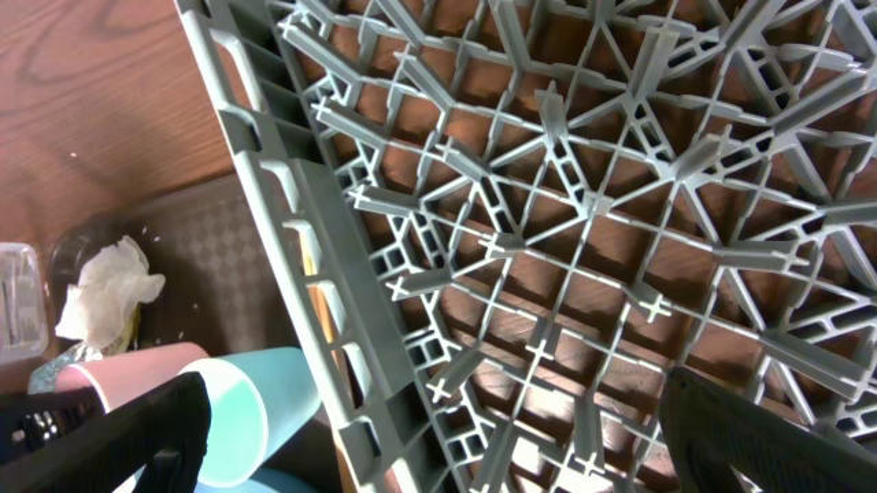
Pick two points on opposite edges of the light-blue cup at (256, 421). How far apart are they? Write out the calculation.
Real span ≈ 6.5 cm
Endpoints: (245, 354), (263, 462)
Apparent span = √((263 − 245)² + (462 − 354)²) = 109 px
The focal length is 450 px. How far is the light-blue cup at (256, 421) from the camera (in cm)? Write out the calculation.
Depth = focal length × real span / apparent span = 450 × 6.5 / 109 = 26.8 cm
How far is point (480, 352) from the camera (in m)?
0.290
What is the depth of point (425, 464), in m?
0.283
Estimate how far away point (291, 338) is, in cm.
34.7
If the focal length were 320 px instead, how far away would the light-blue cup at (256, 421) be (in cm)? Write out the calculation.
Depth = focal length × real span / apparent span = 320 × 6.5 / 109 = 19.1 cm
